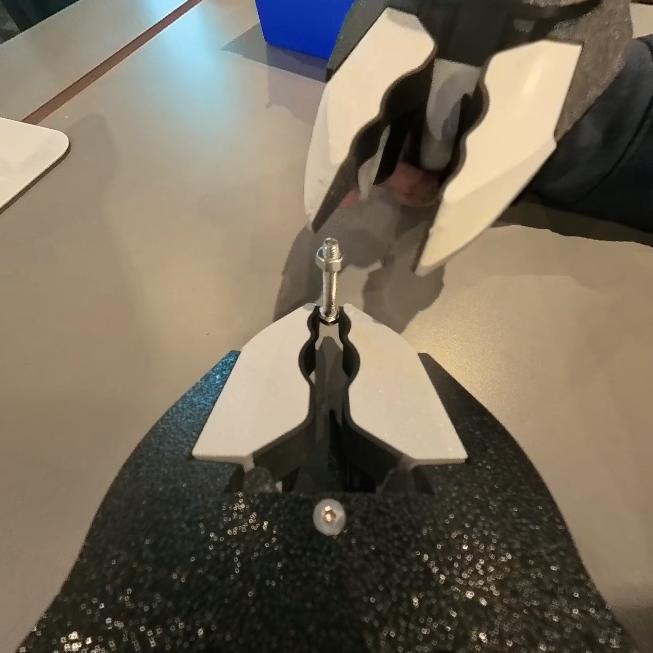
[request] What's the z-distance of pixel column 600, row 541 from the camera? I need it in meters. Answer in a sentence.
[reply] Looking through the camera, pixel column 600, row 541 is about 0.122 meters away.
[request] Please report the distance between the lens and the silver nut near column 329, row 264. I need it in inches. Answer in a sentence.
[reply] The silver nut near column 329, row 264 has a depth from the camera of 3.9 inches.
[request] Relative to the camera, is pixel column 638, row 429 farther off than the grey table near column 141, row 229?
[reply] No
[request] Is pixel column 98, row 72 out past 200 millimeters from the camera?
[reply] Yes
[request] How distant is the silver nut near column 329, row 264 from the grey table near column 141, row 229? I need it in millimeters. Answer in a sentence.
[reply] As the crow flies, the grey table near column 141, row 229 to the silver nut near column 329, row 264 is 186 millimeters.
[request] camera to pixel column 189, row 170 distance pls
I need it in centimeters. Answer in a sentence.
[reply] Pixel column 189, row 170 appears at a camera distance of 23.6 centimeters.
